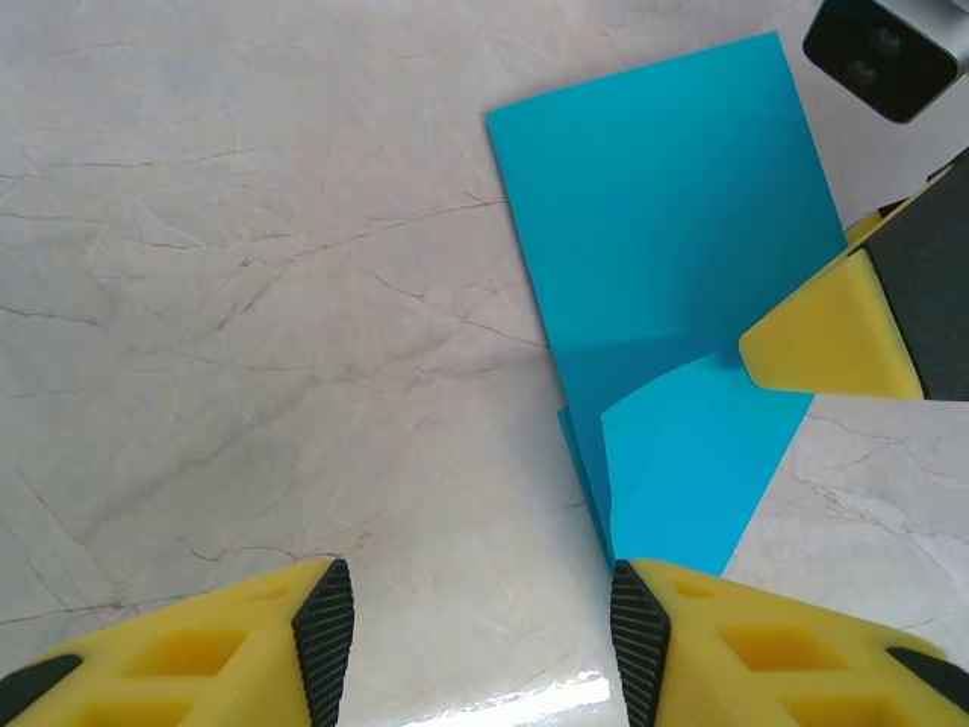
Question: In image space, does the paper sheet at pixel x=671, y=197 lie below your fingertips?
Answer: No.

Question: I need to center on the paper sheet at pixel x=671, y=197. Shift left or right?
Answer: I'm going with right.

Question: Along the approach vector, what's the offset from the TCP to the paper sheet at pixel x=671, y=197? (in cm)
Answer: Approximately 14.5 centimeters.

